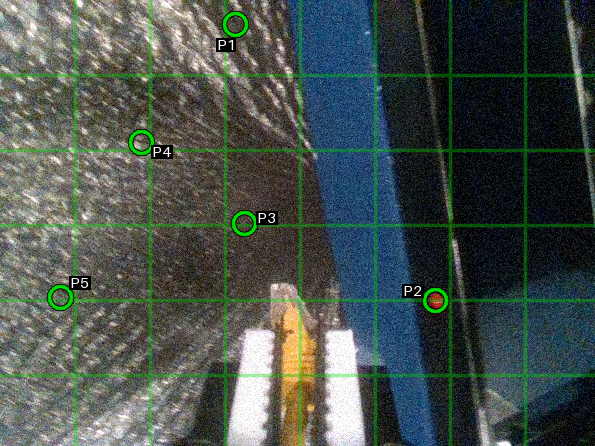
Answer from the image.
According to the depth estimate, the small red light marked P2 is 34.2 centimeters from the camera.
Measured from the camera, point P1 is 25.8 centimeters away.
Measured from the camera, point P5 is 22.3 centimeters away.
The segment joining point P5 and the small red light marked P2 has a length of 21.2 centimeters.
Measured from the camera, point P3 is 26.2 centimeters away.
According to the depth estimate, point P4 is 23.9 centimeters from the camera.
